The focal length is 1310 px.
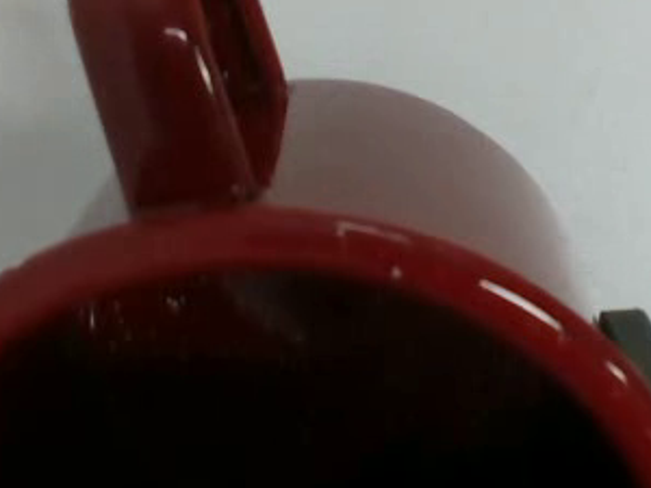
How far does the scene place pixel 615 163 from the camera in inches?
10.19

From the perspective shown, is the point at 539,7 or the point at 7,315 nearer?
the point at 7,315

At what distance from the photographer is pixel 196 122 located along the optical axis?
0.440ft

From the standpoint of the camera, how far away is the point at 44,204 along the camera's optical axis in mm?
258

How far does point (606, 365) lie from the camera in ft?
0.421

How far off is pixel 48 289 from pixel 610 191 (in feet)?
0.509

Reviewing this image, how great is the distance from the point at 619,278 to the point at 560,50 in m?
0.047

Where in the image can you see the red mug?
(339,369)

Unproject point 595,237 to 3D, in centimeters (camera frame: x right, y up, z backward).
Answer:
(5.4, 0.1, -25.9)

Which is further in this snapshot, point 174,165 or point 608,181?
point 608,181

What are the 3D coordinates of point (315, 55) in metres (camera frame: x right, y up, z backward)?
(-0.002, 0.037, -0.257)

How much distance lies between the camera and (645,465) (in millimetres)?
129

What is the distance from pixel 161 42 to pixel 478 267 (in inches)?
1.53

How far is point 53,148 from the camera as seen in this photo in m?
0.257

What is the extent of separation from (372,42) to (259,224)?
0.137m

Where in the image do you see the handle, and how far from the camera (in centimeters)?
[176,44], 13.2 centimeters

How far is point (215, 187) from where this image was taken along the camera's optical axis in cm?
13.6

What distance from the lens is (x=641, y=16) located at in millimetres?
257
